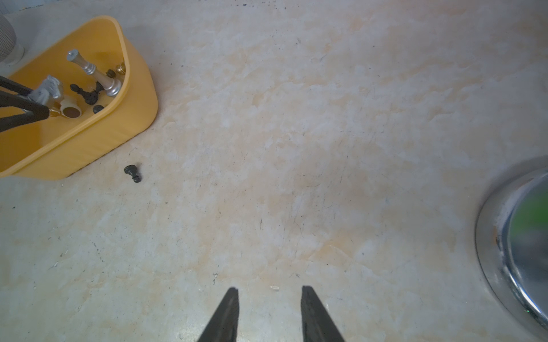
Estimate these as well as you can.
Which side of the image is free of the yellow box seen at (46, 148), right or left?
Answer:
Right.
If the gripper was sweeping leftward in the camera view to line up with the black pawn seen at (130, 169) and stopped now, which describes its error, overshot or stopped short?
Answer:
Stopped short.
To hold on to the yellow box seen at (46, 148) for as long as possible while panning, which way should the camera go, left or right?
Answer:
Left.
